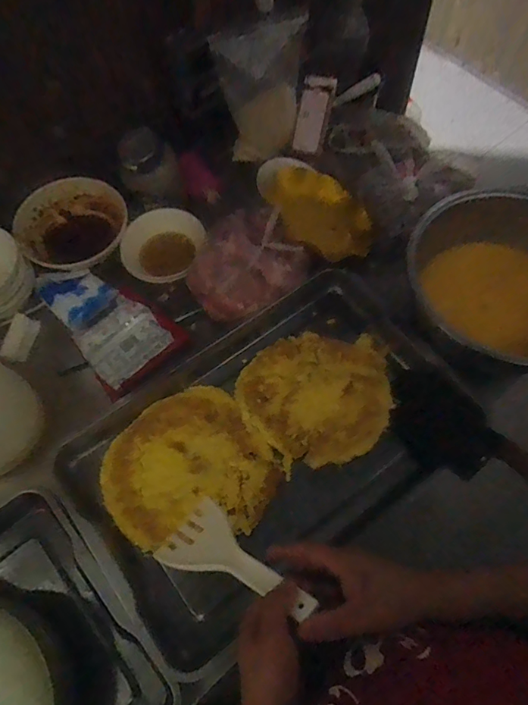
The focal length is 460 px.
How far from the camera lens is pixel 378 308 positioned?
2.460ft

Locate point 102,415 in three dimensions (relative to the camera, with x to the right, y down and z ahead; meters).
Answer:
(-0.261, 0.105, 0.741)

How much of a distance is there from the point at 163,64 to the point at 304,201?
0.32 m

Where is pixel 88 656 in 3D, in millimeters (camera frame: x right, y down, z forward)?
(-229, 397, 560)

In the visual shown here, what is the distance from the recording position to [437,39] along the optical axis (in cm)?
238.4

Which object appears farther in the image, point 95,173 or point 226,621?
point 95,173

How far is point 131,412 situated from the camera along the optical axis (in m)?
0.75

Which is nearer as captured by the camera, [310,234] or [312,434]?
[312,434]

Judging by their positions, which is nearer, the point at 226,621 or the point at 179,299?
the point at 226,621

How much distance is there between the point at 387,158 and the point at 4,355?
75.6 cm

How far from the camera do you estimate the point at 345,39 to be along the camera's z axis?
886 mm

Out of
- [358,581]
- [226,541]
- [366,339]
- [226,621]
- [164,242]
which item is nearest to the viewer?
[358,581]

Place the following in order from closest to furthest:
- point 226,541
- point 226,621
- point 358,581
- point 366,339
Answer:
point 358,581 → point 226,541 → point 226,621 → point 366,339

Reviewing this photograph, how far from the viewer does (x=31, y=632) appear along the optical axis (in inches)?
20.30

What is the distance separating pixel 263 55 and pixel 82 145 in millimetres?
347

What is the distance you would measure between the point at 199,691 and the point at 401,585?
1.092 feet

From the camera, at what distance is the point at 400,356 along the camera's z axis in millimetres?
738

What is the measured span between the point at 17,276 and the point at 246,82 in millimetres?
512

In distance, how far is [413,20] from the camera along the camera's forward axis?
930 mm

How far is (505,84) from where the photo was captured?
2.02m

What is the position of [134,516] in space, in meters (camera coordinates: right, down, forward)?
(-0.185, 0.236, 0.634)

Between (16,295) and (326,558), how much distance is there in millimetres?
666

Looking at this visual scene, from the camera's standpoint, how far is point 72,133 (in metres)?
0.84
